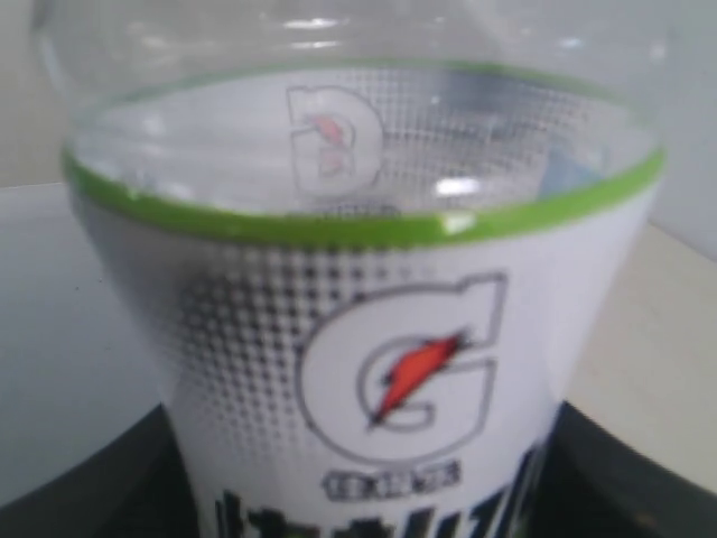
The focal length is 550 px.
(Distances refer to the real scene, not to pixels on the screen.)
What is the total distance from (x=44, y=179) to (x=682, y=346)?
1.197 ft

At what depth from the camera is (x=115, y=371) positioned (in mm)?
219

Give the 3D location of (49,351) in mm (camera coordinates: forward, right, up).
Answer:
(223, -123, -41)

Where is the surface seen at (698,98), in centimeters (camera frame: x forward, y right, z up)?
(33.2, 20.4, 8.9)

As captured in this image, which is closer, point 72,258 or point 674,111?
point 72,258

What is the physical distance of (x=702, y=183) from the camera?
345mm

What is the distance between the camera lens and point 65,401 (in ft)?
0.672

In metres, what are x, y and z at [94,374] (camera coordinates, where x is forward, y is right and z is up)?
(0.216, -0.102, -0.049)

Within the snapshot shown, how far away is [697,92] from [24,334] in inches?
14.83

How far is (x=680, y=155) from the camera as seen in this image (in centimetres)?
35.1

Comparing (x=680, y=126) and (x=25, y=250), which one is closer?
(x=25, y=250)

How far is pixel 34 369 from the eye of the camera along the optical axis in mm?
214

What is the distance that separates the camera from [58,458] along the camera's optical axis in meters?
0.186

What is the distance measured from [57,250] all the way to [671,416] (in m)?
0.296

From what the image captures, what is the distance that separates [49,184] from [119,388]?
0.542 feet

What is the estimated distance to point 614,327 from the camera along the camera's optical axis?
28.9cm

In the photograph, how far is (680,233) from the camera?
1.205 feet

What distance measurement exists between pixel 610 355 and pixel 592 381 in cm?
2.4

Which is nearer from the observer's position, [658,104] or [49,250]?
[49,250]

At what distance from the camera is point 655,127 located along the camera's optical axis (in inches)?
14.06

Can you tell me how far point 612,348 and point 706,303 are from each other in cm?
8.6
